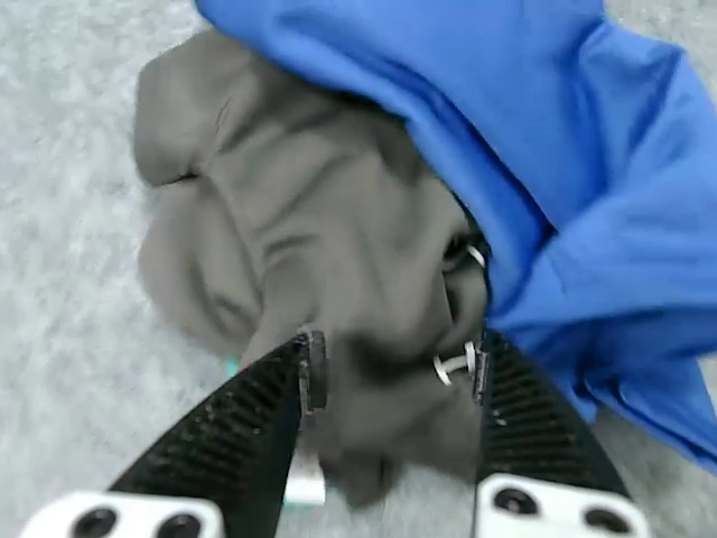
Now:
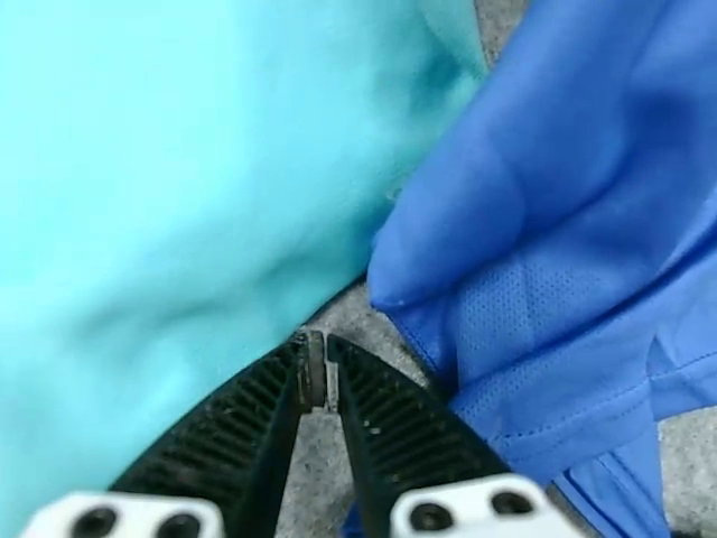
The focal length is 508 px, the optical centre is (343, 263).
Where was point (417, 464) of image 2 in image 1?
on the gripper
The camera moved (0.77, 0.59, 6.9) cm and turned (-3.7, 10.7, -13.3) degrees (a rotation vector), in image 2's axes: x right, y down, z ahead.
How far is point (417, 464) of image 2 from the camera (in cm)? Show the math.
Same point in image 1: it moves with the camera, so can't triangulate
Estimated depth ≈ 8.6 cm
